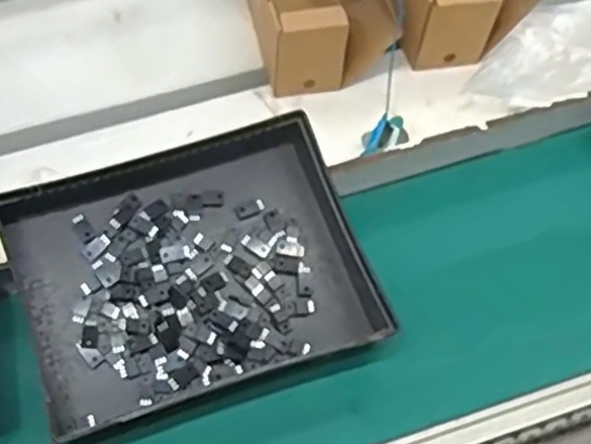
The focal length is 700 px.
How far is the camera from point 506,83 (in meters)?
0.82

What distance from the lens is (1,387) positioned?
424 mm

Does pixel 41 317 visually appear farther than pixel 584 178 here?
No

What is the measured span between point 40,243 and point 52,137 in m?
0.33

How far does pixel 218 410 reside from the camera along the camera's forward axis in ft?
1.46

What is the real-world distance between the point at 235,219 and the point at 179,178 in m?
0.05

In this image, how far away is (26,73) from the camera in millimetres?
861

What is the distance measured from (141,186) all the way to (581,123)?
35.7 centimetres

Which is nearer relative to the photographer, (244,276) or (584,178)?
(244,276)

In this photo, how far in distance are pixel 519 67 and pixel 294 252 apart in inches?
18.04

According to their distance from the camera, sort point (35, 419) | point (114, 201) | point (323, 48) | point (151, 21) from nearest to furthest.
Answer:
1. point (35, 419)
2. point (114, 201)
3. point (323, 48)
4. point (151, 21)

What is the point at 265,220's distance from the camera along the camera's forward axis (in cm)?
49.8

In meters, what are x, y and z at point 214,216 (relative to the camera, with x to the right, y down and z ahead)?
(-0.058, -0.003, 0.493)

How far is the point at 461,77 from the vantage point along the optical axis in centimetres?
83.9

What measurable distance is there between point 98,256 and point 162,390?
0.10m

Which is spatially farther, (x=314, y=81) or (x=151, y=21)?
(x=151, y=21)

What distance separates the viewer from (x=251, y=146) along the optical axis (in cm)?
52.5

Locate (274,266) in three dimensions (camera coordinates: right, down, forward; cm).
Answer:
(-1.6, 3.1, 48.9)

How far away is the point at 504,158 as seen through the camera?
1.960 ft

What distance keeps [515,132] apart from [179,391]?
334 millimetres

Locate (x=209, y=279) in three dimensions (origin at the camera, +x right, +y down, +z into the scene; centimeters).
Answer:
(-5.9, 3.9, 47.3)

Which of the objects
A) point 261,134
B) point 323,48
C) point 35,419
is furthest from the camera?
point 323,48

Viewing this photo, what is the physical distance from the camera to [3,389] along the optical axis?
0.42 m
